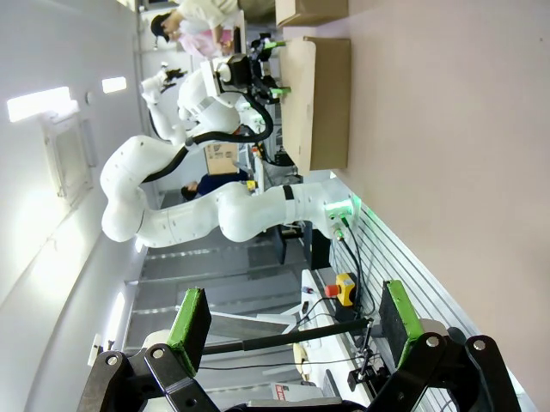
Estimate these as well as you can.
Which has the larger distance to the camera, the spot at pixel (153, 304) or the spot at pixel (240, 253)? The spot at pixel (240, 253).
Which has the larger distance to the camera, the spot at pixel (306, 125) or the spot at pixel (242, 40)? The spot at pixel (242, 40).
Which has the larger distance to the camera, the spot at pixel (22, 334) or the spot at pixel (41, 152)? The spot at pixel (41, 152).
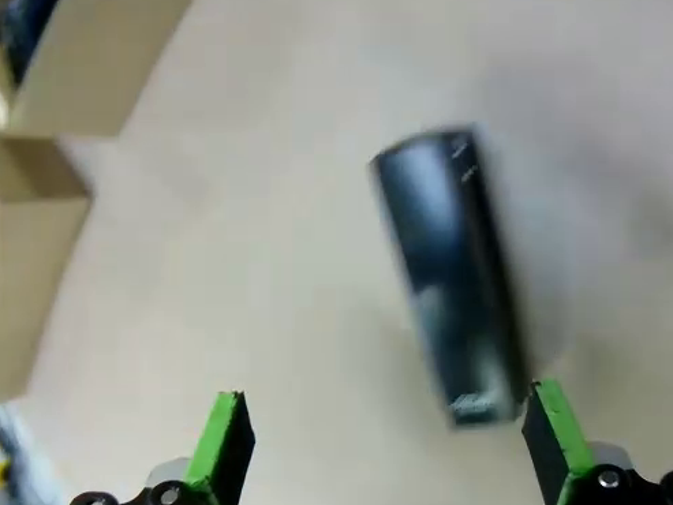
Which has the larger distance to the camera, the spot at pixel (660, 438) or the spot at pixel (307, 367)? The spot at pixel (307, 367).
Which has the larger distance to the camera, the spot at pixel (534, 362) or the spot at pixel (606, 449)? The spot at pixel (534, 362).
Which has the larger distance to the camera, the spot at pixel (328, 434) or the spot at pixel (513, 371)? The spot at pixel (328, 434).
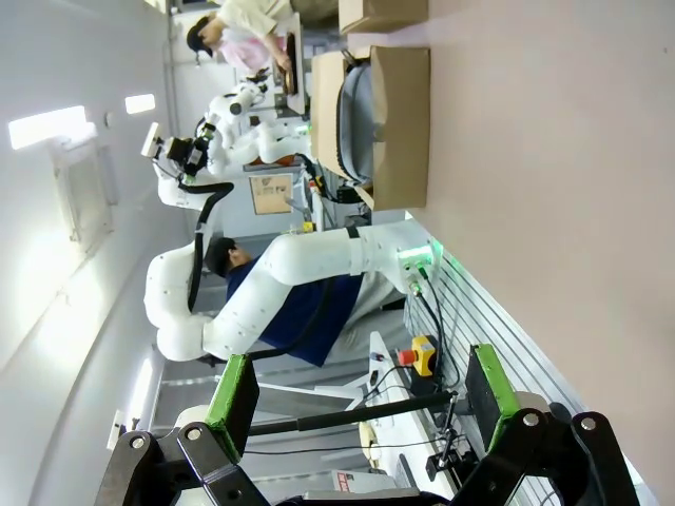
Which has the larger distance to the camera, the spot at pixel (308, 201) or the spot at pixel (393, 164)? The spot at pixel (308, 201).
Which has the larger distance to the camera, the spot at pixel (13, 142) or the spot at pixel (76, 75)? The spot at pixel (76, 75).
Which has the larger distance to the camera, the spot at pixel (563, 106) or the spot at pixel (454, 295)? The spot at pixel (454, 295).
